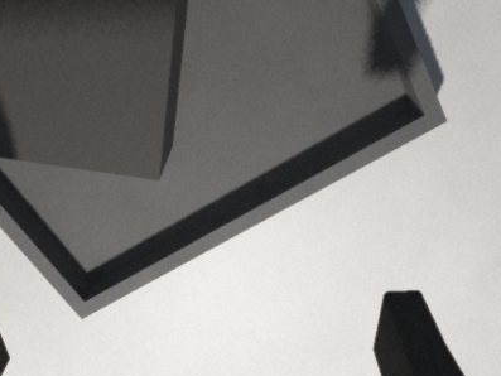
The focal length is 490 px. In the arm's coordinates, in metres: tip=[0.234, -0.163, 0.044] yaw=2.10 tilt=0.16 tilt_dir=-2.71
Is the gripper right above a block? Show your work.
Block: pixel (38, 80)
Where the gripper would land: (204, 207)
Gap right in the image ~ -0.032 m
Gap up in the image ~ 0.043 m
Image right, in the arm's axes = (cos(yaw), sin(yaw)) = (cos(2.10), sin(2.10)) = (-0.505, 0.863)
Image up, in the arm's axes = (-sin(yaw), cos(yaw)) = (-0.863, -0.505)
Move = gap right * image right + gap up * image up = -0.032 * (-0.505, 0.863) + 0.043 * (-0.863, -0.505) = (-0.021, -0.049) m
New position = tip + move = (0.234, -0.163) + (-0.021, -0.049) = (0.213, -0.212) m
Length of the move = sqrt((-0.021)**2 + (-0.049)**2) = 0.053 m
Lined up (within 0.02 m)? 0.053 >= 0.02, so no
